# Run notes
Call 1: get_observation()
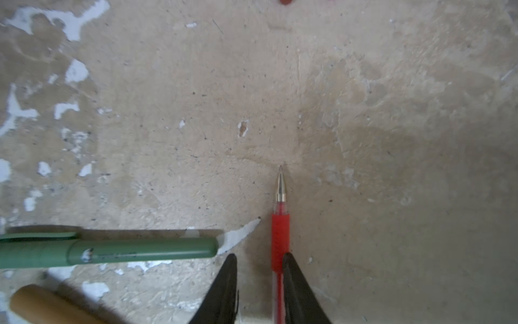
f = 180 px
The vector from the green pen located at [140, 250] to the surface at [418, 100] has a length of 184 millimetres.
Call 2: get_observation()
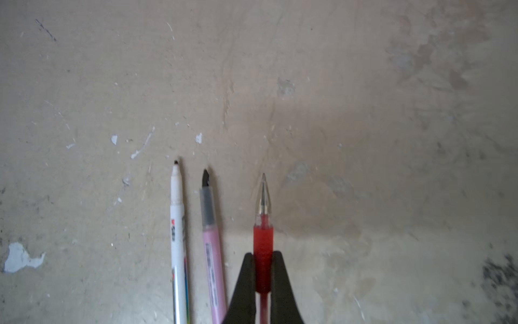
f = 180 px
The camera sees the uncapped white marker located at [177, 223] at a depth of 137 millimetres.
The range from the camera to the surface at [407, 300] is 141 millimetres.
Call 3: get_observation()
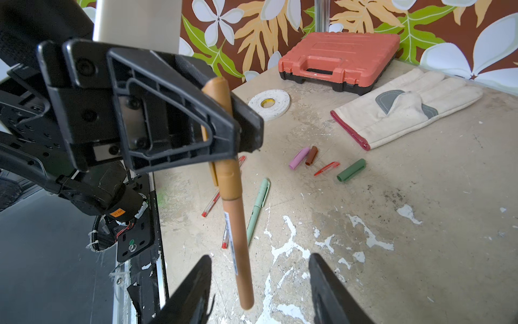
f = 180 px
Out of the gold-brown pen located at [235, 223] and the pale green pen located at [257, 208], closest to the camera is the gold-brown pen.
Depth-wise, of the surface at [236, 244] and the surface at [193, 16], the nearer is the surface at [236, 244].
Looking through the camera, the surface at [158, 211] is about 402 millimetres away.
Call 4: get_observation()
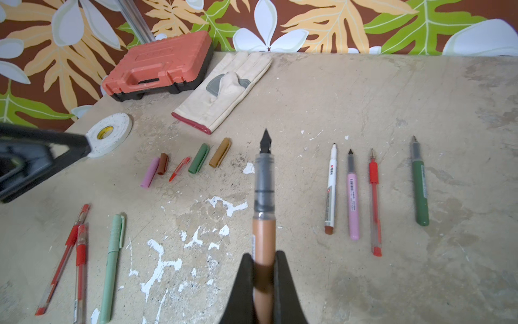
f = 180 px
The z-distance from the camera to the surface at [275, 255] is 90 millimetres.
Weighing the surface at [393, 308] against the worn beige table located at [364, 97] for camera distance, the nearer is the surface at [393, 308].
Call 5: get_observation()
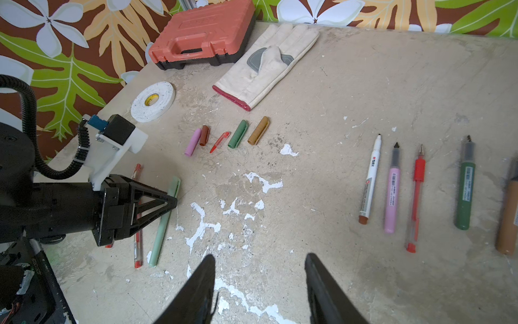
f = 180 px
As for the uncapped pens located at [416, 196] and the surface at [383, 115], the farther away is the surface at [383, 115].
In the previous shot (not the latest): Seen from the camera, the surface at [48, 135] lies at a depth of 130 millimetres.
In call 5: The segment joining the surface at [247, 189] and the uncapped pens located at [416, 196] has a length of 225 millimetres.
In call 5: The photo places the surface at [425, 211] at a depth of 221 millimetres.
